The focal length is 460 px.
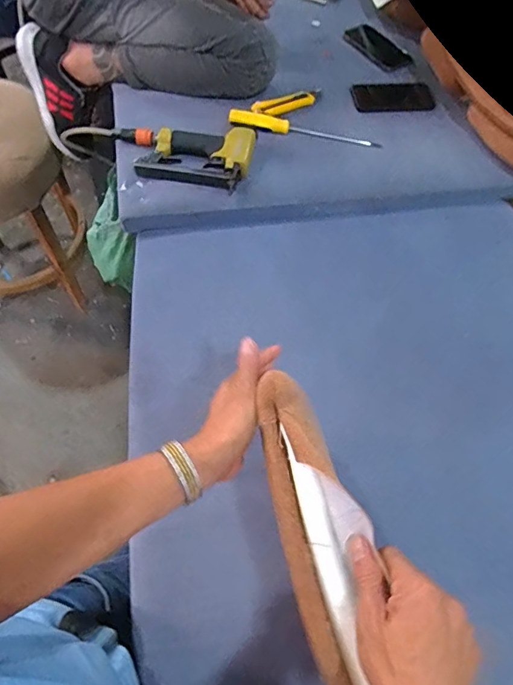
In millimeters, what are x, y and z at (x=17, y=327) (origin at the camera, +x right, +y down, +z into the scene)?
(-824, -51, 1588)

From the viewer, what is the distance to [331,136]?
2.869 feet

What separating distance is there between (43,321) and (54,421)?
381 millimetres

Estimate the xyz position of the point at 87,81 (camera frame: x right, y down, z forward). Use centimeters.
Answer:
(-34.5, -53.1, 94.1)

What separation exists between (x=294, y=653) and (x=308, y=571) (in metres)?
0.226

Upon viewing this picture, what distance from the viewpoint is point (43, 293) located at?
5.416ft

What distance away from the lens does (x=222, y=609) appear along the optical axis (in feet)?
1.839

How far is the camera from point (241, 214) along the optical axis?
2.632ft

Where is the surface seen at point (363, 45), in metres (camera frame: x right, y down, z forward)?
(0.238, -0.661, 1.026)

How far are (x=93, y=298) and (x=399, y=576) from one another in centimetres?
148.4

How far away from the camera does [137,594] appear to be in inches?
22.43

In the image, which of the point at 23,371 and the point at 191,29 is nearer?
the point at 191,29

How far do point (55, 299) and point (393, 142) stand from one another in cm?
125.8

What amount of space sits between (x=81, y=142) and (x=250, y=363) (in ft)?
2.794

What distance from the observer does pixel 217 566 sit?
22.80 inches

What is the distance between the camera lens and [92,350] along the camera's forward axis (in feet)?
5.152

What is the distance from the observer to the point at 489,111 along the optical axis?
89.8 centimetres

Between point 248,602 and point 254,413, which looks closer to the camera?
point 254,413

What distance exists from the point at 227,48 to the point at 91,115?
1.162ft

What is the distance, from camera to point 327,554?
0.376 m

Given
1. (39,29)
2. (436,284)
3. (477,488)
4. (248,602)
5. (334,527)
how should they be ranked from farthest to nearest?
(39,29), (436,284), (477,488), (248,602), (334,527)

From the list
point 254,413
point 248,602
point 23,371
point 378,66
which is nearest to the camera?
point 254,413
